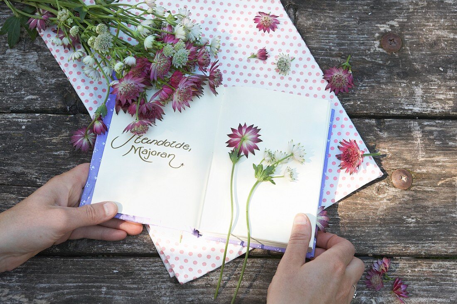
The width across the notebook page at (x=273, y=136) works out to 11 centimeters.
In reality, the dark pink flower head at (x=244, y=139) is 4 centimeters wide.
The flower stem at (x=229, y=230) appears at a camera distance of 52 centimeters.
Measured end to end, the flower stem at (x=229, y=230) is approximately 14 centimeters.
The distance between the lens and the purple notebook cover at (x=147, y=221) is 54 centimeters.
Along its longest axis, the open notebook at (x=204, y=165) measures 25 centimeters.
